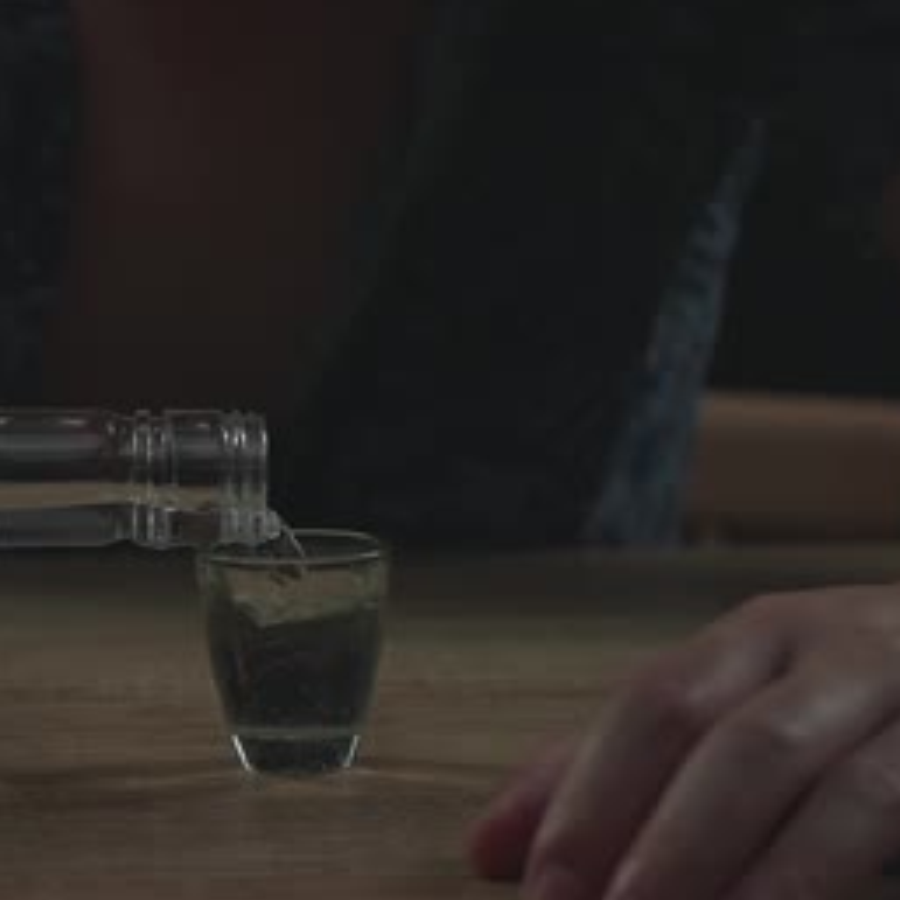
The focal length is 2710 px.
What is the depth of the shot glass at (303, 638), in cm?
87.9
